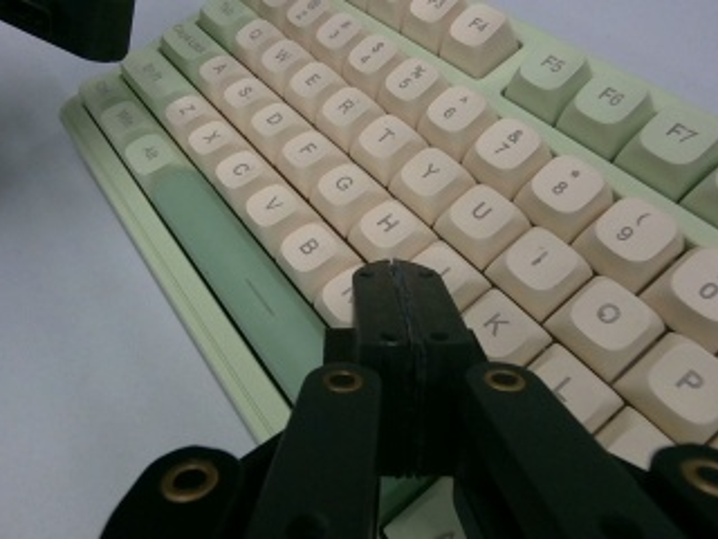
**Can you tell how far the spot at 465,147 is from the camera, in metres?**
0.134

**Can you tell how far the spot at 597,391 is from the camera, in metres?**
0.098

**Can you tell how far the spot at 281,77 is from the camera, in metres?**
0.165

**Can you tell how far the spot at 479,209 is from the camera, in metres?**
0.123

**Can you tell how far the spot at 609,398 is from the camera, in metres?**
0.097

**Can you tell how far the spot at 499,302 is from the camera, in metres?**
0.111

